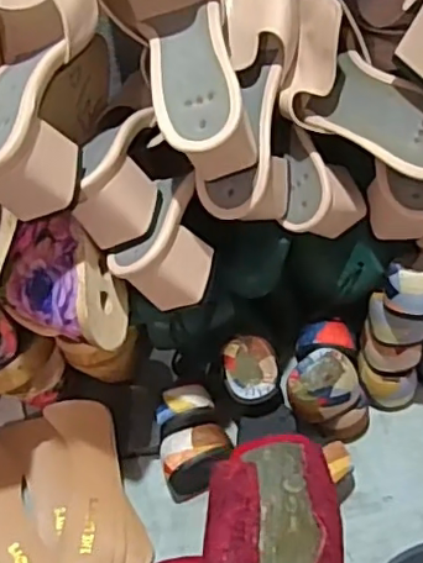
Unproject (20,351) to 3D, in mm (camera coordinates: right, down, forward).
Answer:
(-153, 56, 576)

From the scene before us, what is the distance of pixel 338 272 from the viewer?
59.9 centimetres

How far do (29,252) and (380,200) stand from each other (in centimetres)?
26.9

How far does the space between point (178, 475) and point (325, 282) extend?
207 millimetres

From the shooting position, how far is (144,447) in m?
0.638

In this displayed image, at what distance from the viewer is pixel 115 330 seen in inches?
20.02

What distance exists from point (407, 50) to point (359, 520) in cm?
37.9

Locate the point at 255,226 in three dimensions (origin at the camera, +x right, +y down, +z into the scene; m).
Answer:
(0.036, -0.045, 0.559)

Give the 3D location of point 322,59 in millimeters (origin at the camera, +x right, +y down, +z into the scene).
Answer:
(82, -164, 507)

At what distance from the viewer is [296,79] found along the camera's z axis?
0.535 m

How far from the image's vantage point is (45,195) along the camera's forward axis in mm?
436

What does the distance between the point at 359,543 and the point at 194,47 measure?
0.410m

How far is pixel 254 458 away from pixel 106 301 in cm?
15.2

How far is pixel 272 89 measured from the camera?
1.678ft

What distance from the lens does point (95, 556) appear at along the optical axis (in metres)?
0.585

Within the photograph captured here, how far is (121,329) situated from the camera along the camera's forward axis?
0.516 meters

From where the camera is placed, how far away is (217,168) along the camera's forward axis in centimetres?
50.6
